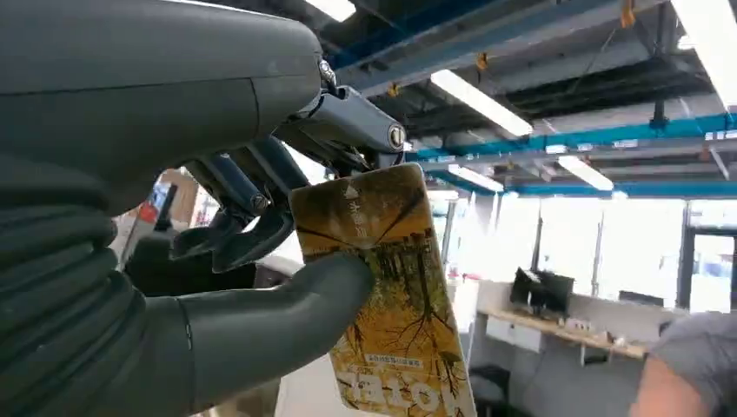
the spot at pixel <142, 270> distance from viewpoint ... 60 centimeters
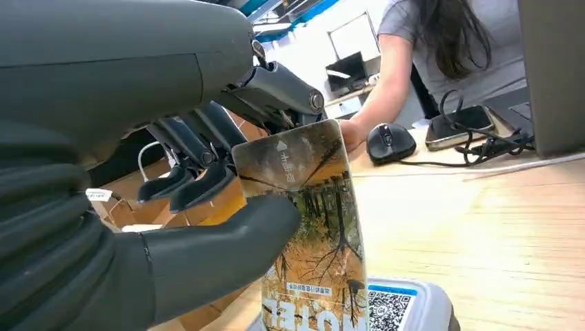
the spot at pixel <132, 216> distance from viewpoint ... 33 centimeters
